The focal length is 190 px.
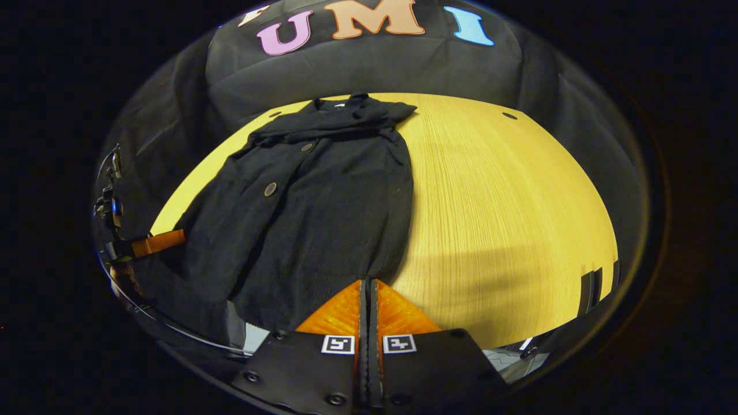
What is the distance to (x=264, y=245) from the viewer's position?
0.17 metres

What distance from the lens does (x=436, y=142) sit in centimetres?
28.6

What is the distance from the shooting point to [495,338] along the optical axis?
0.10 metres

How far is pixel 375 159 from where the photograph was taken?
24.2cm

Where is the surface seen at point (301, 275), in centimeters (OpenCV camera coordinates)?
(-5.5, 4.8, 15.1)

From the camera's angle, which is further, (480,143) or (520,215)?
(480,143)

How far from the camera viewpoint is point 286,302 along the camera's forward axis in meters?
0.14

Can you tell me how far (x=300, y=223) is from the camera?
18.1 cm

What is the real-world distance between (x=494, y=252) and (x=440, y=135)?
0.27 m

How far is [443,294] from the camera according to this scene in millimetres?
137

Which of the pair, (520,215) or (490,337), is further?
(520,215)

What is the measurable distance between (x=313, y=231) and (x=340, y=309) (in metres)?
0.10

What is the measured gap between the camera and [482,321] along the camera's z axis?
115mm

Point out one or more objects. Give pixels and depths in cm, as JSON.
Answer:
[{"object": "black buttoned garment", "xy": [311, 208], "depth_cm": 19.4}, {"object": "yellow table", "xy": [496, 218], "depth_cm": 17.7}]

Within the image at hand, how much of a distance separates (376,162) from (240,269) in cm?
21.5

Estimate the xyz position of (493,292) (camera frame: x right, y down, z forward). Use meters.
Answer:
(0.112, 0.066, 0.129)

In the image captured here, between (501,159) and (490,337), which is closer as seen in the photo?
(490,337)

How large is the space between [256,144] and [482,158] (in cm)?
40.9
